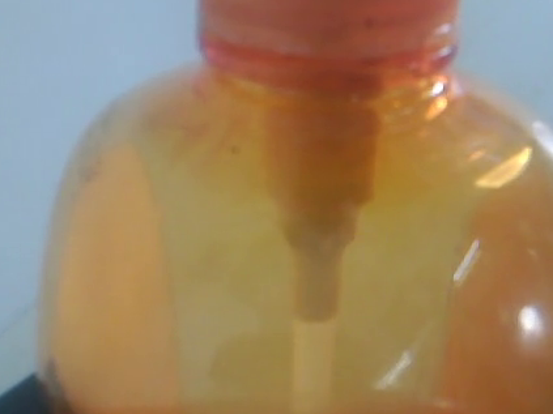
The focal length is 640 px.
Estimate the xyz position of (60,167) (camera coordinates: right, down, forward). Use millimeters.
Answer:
(-149, -27, 459)

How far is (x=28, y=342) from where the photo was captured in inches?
16.82

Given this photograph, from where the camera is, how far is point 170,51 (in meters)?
0.510

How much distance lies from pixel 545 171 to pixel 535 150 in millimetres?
23

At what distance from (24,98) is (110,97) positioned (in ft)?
0.211

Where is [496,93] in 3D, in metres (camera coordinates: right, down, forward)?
(0.157, -0.081, 0.455)

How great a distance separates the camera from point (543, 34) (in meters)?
0.495

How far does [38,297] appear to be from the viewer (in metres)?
0.462

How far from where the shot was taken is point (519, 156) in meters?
0.383

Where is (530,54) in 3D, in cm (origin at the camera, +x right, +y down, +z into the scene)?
(19.1, -11.5, 48.0)

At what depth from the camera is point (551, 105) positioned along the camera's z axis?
1.380 feet

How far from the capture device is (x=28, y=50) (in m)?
0.429

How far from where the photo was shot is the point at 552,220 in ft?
1.101

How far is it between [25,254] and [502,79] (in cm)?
35.9

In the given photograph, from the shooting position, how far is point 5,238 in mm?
438
